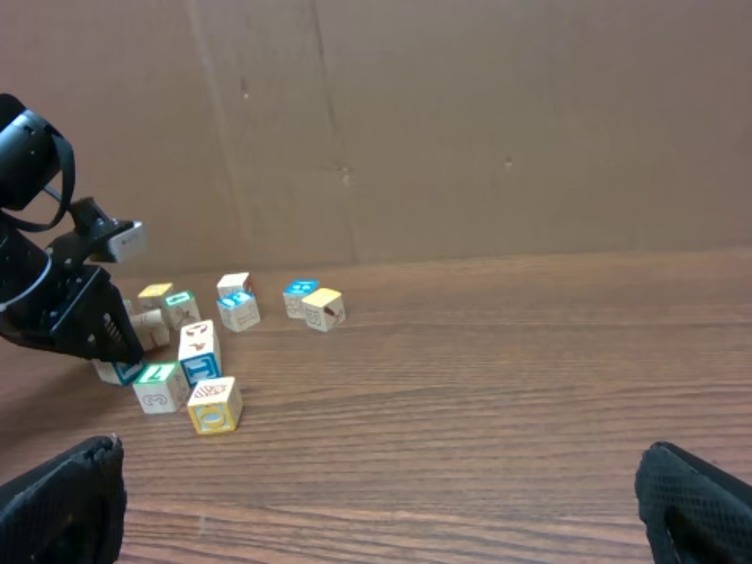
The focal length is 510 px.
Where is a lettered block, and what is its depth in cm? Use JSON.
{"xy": [237, 306], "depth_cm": 52.3}
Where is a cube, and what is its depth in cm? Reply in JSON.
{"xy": [325, 303], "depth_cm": 50.1}
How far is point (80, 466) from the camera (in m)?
0.078
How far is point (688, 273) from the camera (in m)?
0.525
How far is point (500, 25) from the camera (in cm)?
51.3
